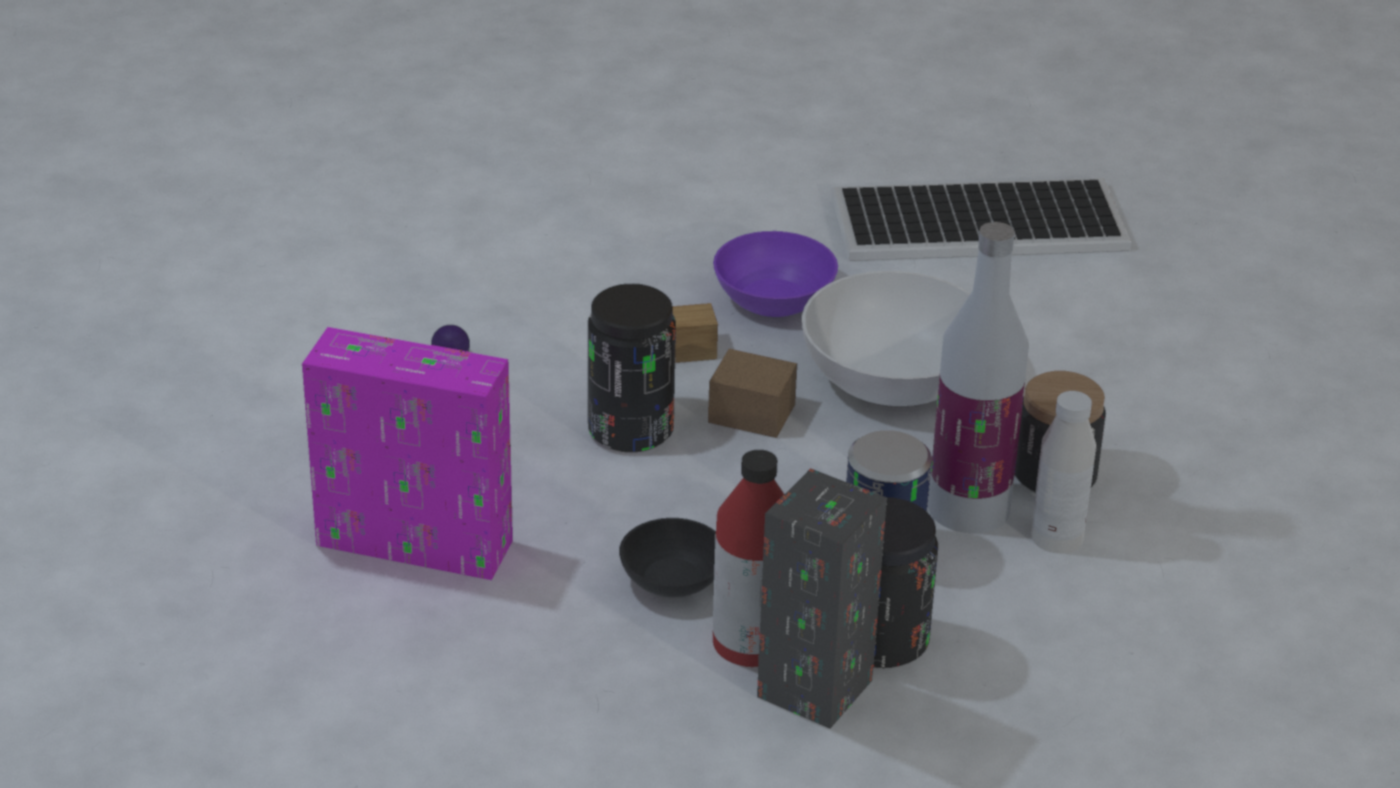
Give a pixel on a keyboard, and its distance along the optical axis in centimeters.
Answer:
[974,204], 287.7 centimeters

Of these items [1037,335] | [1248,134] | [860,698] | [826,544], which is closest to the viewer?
[826,544]

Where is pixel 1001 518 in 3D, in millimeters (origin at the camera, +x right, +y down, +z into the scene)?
(275, 114, 2449)

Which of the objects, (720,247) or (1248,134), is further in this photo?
(1248,134)

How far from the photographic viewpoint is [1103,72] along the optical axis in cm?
315.6

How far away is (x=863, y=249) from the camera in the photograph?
2.805 meters

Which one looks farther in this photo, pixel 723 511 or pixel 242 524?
pixel 242 524

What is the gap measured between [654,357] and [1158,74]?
962 mm

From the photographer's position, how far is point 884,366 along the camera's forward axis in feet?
8.695

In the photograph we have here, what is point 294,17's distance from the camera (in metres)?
3.223

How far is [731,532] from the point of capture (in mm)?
2216

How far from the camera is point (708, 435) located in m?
2.558

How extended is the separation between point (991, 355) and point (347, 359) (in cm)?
55.7

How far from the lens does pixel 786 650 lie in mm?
2209

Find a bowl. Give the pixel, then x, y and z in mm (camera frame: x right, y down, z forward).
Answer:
(882, 334), at (182, -59, 2680)

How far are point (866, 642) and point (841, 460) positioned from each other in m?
0.329

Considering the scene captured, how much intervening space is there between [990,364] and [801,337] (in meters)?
0.391

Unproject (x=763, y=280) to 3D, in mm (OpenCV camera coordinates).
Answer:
(66, -117, 2770)

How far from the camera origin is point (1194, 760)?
220.8 centimetres
